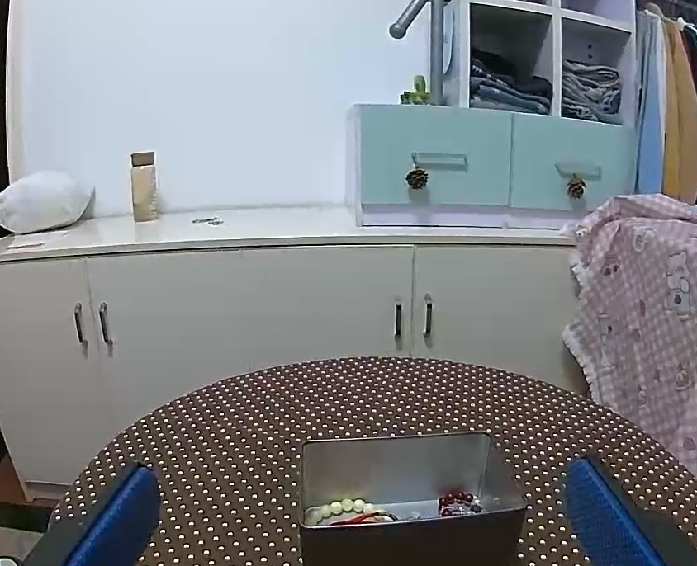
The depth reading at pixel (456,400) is 54cm.
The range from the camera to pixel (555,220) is 122cm.
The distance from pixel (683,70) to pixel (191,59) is 140cm.
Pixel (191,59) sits 139cm from the camera.
